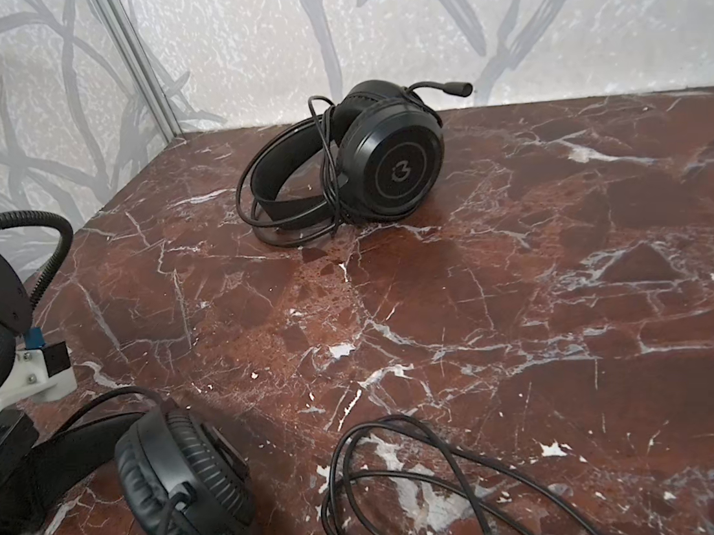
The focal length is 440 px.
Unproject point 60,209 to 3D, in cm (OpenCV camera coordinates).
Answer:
(-53.1, -10.1, 69.7)

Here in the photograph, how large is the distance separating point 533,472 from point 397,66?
1.712 ft

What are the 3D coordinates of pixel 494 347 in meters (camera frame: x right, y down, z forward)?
(0.094, 0.056, 0.345)

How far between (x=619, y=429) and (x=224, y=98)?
0.74 m

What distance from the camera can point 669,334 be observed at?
1.082ft

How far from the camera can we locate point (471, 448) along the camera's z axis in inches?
11.59

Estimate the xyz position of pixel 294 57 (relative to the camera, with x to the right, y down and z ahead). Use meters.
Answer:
(-0.104, -0.299, 0.693)

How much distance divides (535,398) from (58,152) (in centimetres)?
78.5

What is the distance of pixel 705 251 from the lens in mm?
372

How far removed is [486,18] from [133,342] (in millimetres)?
532

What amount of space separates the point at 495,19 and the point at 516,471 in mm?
481

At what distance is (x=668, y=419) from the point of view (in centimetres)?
29.0

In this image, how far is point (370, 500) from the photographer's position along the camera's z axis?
279 mm

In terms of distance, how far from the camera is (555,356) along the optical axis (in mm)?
332

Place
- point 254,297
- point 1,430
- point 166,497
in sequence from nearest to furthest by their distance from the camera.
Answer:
point 166,497
point 1,430
point 254,297

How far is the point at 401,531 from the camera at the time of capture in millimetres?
264

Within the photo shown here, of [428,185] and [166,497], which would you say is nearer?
[166,497]

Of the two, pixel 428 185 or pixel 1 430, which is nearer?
pixel 1 430

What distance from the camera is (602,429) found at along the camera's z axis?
291mm

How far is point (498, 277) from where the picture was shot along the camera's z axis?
39.4 centimetres

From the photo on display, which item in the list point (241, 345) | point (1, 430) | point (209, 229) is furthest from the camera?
point (209, 229)

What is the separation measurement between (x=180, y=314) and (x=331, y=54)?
0.43 m

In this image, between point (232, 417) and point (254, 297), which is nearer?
point (232, 417)
